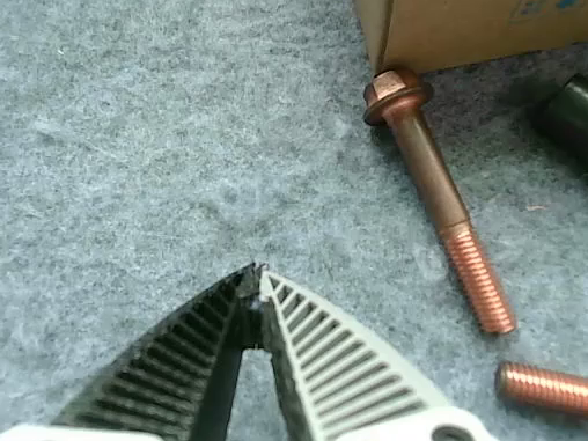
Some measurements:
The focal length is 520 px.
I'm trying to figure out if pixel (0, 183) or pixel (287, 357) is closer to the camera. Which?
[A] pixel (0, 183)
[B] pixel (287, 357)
B
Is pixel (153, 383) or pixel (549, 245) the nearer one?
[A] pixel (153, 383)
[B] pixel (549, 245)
A
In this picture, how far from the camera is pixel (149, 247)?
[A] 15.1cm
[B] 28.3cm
A
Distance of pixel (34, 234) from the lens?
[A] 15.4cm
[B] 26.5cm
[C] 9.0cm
A
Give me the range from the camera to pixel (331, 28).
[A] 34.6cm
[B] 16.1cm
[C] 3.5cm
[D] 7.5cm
B
